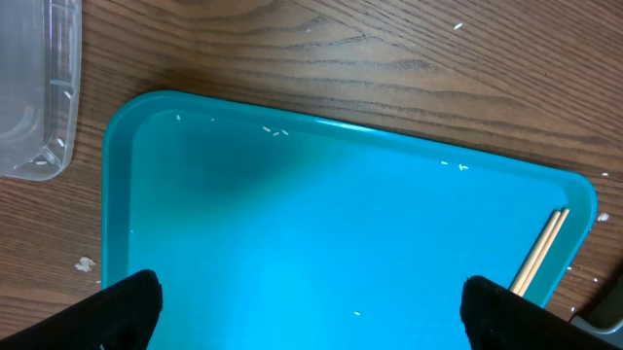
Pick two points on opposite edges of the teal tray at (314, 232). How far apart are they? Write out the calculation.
Actual span ≈ 41.8 cm
Edge pixels: (103, 220), (593, 220)
Span in the image = 593 - 103 = 490 px
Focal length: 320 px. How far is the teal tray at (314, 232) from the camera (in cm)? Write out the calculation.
Depth = focal length * actual span / span in the image = 320 * 41.8 / 490 = 27.3 cm
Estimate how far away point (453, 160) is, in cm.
26.3
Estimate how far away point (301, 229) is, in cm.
27.2
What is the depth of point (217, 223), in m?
0.261
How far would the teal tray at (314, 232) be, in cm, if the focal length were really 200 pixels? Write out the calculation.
Depth = focal length * actual span / span in the image = 200 * 41.8 / 490 = 17.1 cm
